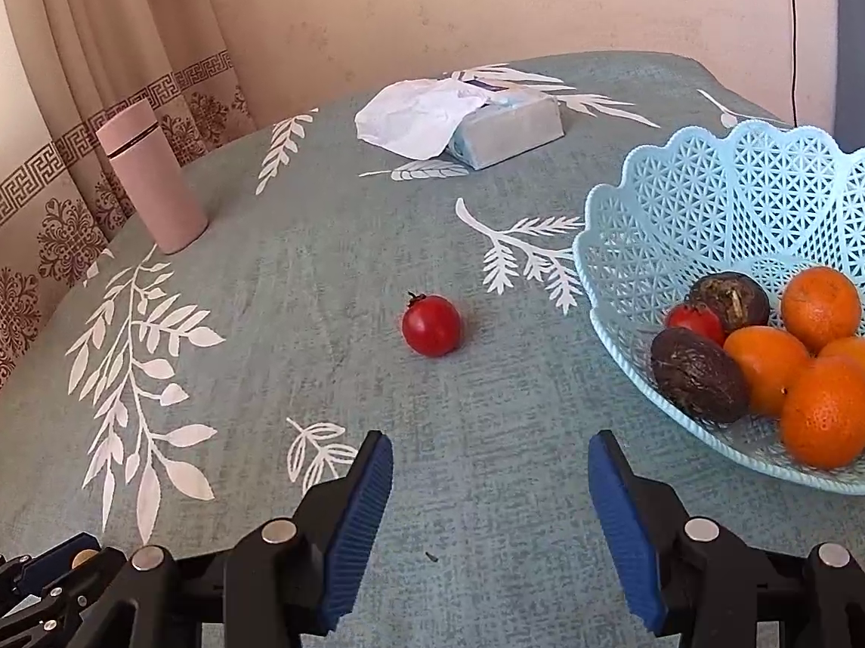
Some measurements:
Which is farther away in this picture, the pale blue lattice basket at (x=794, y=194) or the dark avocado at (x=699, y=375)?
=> the pale blue lattice basket
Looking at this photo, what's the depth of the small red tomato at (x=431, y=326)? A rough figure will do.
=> 22 centimetres
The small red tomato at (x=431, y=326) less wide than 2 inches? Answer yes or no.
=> yes
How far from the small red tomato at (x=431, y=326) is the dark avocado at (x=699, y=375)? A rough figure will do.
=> 13 centimetres
